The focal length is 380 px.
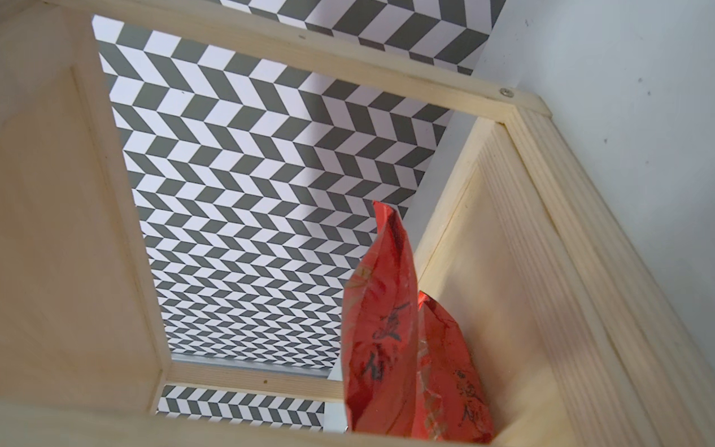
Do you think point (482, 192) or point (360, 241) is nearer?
point (482, 192)

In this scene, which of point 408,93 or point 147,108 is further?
point 147,108

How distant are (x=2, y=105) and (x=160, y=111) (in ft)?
0.725

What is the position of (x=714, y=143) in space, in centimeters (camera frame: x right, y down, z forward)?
(9.8, -2.0, 11.3)

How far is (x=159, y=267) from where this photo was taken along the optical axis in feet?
1.636

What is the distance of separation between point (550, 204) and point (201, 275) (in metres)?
0.468

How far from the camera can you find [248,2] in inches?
11.29

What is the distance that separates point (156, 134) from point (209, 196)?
0.080 m

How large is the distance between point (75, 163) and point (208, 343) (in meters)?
0.559

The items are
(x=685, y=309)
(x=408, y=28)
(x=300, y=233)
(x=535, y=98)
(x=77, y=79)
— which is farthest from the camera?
(x=300, y=233)

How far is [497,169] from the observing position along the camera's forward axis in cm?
19.3

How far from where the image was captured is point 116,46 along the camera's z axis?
30.2 cm

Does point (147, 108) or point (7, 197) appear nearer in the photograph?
point (7, 197)

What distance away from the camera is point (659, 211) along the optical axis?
123mm

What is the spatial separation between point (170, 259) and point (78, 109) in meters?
0.349

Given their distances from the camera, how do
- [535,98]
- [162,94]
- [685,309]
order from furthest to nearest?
[162,94] > [535,98] > [685,309]

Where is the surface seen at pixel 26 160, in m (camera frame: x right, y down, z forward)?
(-0.131, -0.023, 0.145)

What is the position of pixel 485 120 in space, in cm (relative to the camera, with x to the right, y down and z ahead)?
(6.5, -4.8, 20.5)

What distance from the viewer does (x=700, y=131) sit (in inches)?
4.64

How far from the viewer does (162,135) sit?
357 millimetres

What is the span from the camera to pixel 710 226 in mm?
108

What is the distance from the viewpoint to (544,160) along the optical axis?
0.166 meters

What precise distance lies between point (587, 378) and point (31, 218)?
21.3cm
